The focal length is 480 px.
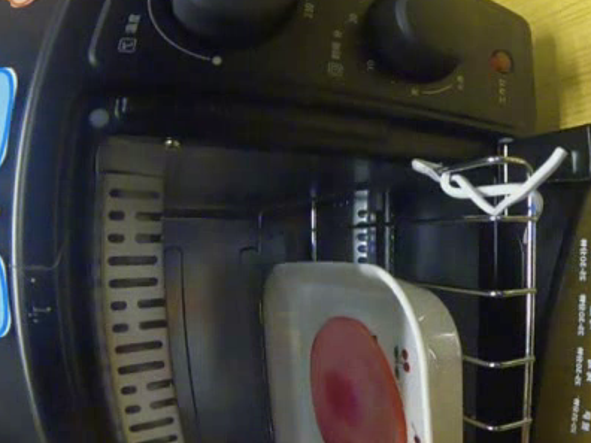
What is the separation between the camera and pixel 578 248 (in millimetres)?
155

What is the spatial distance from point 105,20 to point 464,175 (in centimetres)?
13.2

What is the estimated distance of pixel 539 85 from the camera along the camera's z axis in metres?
0.182

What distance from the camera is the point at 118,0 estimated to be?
0.390ft

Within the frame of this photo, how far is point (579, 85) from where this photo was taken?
16.3 centimetres

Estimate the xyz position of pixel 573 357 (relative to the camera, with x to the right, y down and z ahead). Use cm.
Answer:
(10.0, 5.8, 14.9)

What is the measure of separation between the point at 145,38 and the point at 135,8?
1.3 centimetres

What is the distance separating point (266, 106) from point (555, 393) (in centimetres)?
15.6

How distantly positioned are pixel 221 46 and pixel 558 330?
0.533 feet

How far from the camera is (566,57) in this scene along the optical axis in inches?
6.72

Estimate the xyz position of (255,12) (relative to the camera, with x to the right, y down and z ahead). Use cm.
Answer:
(-1.5, -6.5, 12.2)

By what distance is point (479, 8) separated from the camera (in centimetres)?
15.3

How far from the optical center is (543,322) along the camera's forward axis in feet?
0.522

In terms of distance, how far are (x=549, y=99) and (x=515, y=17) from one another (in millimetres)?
44

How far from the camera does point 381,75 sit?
141 millimetres

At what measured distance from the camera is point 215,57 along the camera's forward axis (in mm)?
127

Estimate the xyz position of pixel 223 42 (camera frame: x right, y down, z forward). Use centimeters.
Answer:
(-2.4, -5.6, 12.5)
